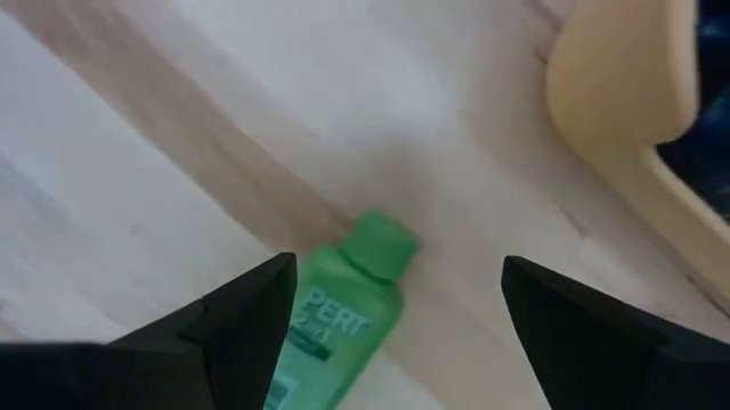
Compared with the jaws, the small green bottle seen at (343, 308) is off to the left.
